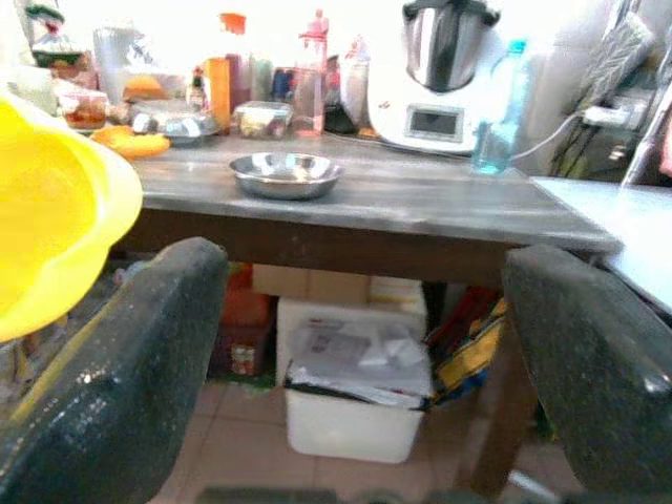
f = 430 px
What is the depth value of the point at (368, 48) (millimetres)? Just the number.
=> 1058
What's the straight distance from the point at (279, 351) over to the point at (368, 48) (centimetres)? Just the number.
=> 81.5
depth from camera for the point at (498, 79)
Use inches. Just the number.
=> 29.0
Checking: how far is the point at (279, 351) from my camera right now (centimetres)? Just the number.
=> 114.8
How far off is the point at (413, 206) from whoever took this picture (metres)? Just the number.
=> 0.553
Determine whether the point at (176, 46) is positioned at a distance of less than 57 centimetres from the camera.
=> no
